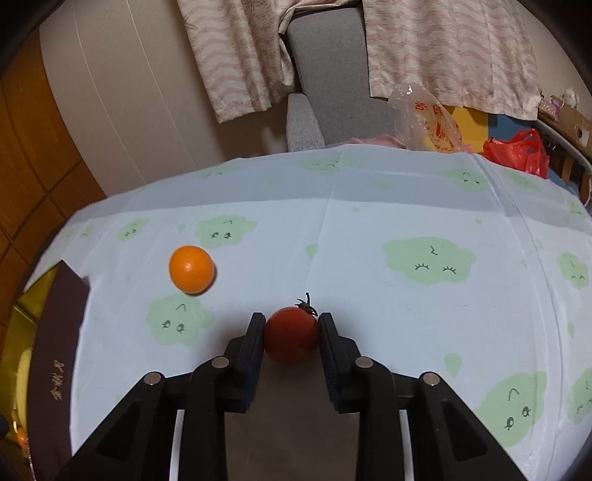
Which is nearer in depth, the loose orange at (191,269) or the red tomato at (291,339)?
the red tomato
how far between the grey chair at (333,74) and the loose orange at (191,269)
approximately 76.9 cm
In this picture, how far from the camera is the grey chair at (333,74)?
approximately 55.8 cm
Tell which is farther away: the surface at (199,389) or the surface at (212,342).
the surface at (212,342)
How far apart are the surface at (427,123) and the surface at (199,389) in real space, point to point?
approximately 56.8 cm
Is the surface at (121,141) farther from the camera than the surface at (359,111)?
yes
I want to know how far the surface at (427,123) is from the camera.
approximately 36.8 cm
